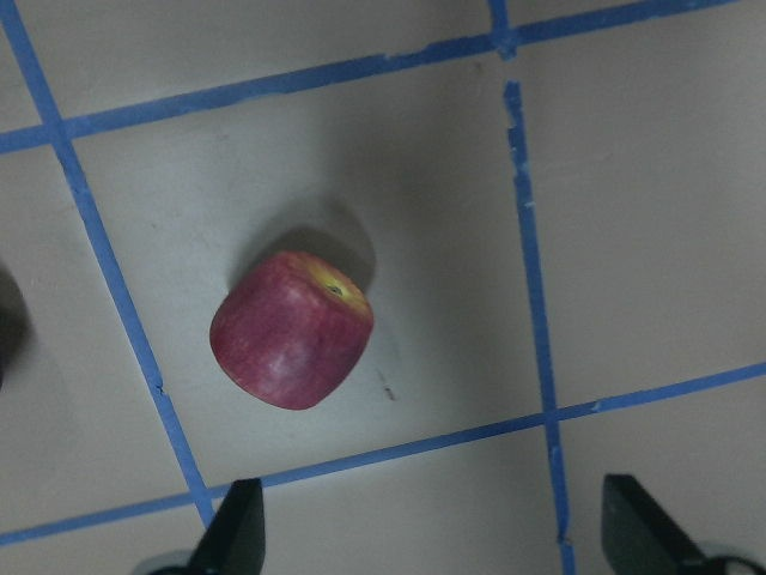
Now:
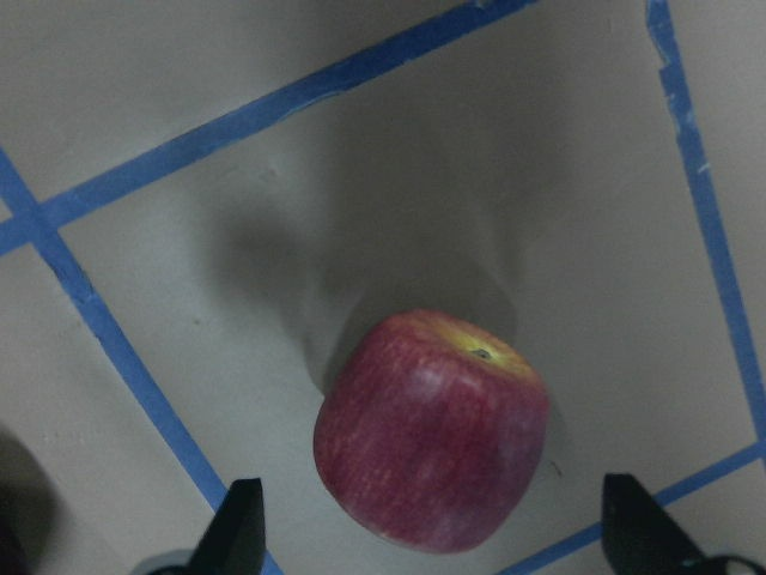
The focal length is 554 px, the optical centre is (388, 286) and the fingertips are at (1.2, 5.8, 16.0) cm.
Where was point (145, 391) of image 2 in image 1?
[108, 265]
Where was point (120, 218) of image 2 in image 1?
[115, 143]
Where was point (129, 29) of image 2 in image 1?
[147, 20]
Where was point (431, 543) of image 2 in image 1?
[266, 392]
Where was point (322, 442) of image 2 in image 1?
[215, 319]
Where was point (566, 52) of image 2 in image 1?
[443, 101]
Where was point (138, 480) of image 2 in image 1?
[89, 326]
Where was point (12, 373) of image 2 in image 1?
[19, 230]
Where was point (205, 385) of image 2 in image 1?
[150, 271]
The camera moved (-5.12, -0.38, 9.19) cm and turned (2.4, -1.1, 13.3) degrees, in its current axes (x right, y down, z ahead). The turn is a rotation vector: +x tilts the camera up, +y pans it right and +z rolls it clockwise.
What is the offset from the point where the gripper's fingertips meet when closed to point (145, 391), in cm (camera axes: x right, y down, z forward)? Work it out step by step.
Match in image 1: (108, 265)
Lens distortion: small
Without the rotation = (108, 265) rotated by (-2.4, 1.1, -13.3) degrees = (126, 351)
Disparity in y = 351 - 391 = -40 px
Pixels from centre = 351 - 286 = 65 px
Depth = (focal length * move down - pixels from centre * move ahead) / disparity = (554 * (-0.38) - 65 * 9.19) / (-40) = (-210.52 - 597.35) / (-40) = -807.87 / (-40) = 20.2 cm
Right of the camera = (x - centre x) * depth / focal length = (145 - 388) * 20.2 / 554 = -8.9 cm
Down from the camera = (y - centre y) * depth / focal length = (391 - 286) * 20.2 / 554 = 3.8 cm
From the fingertips = (right, down, depth) - fingertips = (-8.9, 3.8, 20.2) - (1.2, 5.8, 16.0) = (-10.1, -2.0, 4.2) cm
Would the fingertips close on that exact spot? no
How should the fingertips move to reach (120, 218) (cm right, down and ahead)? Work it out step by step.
Match in image 1: (115, 143)
Lens distortion: small
Without the rotation = (115, 143) rotated by (-2.4, 1.1, -13.3) degrees = (108, 233)
Disparity in y = 233 - 218 = 15 px
Pixels from centre = 233 - 286 = -53 px
Depth = (focal length * move down - pixels from centre * move ahead) / disparity = (554 * (-0.38) - (-53) * 9.19) / 15 = (-210.52 - (-487.07)) / 15 = 276.55 / 15 = 18.4 cm
Right of the camera = (x - centre x) * depth / focal length = (120 - 388) * 18.4 / 554 = -8.9 cm
Down from the camera = (y - centre y) * depth / focal length = (218 - 286) * 18.4 / 554 = -2.3 cm
From the fingertips = (right, down, depth) - fingertips = (-8.9, -2.3, 18.4) - (1.2, 5.8, 16.0) = (-10.1, -8.1, 2.4) cm
Would the fingertips close on that exact spot? no
